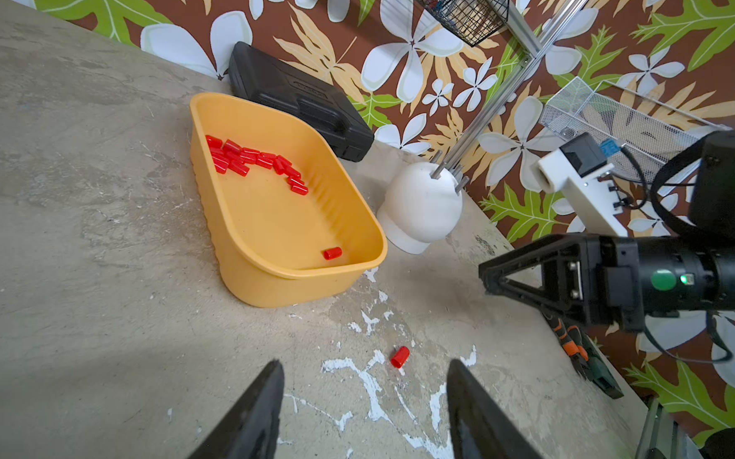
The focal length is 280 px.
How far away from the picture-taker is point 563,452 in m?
0.335

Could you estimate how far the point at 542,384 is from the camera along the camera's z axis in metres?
0.403

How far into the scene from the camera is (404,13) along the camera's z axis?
0.570 m

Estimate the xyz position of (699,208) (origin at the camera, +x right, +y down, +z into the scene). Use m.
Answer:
(0.241, -0.014, 0.201)

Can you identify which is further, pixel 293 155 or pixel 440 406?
pixel 293 155

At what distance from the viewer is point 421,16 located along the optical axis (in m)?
0.589

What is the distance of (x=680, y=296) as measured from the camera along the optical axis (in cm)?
20.7

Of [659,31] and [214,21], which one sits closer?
[214,21]

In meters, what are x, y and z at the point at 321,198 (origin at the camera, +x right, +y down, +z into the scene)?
(-0.062, -0.039, 0.375)

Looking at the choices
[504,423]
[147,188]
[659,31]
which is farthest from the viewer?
[659,31]

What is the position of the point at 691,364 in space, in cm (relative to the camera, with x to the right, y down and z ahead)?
(63.6, 24.7, 55.5)

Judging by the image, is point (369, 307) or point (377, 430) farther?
point (369, 307)

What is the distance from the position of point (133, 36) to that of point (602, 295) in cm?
66.8

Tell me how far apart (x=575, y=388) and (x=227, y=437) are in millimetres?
555

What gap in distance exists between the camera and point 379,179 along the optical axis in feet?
1.850

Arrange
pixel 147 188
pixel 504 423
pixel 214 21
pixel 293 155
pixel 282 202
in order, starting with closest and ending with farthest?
pixel 504 423 < pixel 147 188 < pixel 282 202 < pixel 293 155 < pixel 214 21

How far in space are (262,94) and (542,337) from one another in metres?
0.587

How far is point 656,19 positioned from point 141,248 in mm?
1012

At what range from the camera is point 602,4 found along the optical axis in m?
0.681

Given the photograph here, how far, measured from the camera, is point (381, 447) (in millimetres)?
227

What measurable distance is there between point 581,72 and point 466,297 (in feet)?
2.225

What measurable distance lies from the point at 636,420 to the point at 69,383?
0.735 m

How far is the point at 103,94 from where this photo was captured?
309 mm
